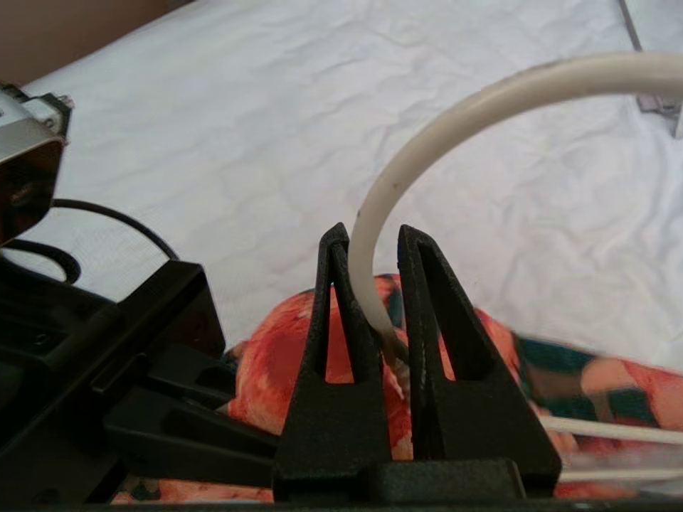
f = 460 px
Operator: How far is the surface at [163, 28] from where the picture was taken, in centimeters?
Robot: 73.7 centimeters
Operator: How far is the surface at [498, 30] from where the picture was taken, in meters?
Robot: 0.701 meters
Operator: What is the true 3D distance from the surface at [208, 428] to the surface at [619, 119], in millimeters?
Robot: 677 millimeters
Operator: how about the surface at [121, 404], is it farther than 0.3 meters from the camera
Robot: no
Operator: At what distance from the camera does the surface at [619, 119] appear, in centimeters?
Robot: 61.8 centimeters
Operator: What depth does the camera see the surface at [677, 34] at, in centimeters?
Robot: 66.6 centimeters
